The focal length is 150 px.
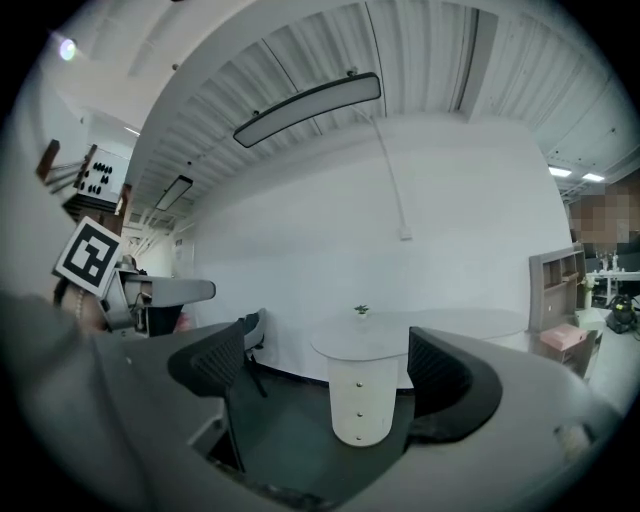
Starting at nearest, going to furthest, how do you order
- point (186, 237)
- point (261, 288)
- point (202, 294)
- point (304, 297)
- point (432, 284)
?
point (202, 294) → point (432, 284) → point (304, 297) → point (261, 288) → point (186, 237)

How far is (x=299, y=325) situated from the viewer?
1.236 m

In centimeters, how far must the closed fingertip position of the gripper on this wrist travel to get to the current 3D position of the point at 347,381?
70.4

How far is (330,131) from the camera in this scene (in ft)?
4.403

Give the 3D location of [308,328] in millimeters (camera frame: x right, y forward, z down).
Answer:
(-118, 1203, 654)

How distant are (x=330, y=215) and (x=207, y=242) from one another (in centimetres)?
190.9

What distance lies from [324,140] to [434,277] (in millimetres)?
1613

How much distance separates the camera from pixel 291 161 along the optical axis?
4.839 ft

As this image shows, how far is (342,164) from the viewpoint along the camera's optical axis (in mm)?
1250

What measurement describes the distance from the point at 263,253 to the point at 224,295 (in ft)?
2.762

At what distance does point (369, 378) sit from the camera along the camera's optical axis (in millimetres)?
523

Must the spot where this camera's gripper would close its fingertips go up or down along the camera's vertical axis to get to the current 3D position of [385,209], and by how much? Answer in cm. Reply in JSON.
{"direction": "up", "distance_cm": 38.3}

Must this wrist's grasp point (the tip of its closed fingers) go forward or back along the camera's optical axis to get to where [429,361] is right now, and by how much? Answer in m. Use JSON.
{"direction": "back", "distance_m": 0.052}

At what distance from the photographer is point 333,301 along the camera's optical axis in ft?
3.775

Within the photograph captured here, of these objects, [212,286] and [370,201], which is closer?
[212,286]

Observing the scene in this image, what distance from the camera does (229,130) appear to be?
1.132m

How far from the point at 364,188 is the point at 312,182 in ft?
1.632

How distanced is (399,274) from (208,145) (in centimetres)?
229.5

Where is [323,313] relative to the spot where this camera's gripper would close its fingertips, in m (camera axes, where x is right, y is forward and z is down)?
(0.017, 1.064, 0.446)

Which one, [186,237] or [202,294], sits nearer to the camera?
[202,294]

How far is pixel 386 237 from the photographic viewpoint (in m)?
1.057

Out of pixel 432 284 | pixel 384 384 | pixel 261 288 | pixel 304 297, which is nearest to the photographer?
pixel 384 384

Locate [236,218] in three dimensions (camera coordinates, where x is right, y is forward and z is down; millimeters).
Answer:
(-1066, 1694, -422)

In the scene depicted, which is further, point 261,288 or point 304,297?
point 261,288

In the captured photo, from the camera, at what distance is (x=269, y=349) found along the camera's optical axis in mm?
1329

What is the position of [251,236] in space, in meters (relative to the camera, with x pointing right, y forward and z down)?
(-0.779, 1.554, -0.175)

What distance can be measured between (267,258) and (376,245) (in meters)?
1.018
